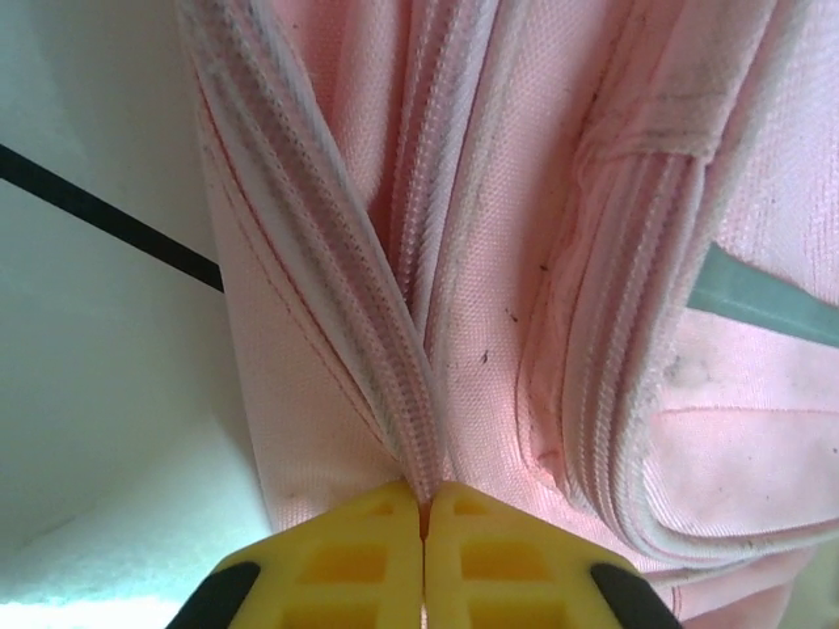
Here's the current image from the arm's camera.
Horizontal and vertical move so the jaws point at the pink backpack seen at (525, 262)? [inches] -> Needs 0.8 inches to the right and 1.5 inches up to point at the pink backpack seen at (525, 262).
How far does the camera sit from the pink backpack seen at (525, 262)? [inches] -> The pink backpack seen at (525, 262) sits about 3.9 inches away.
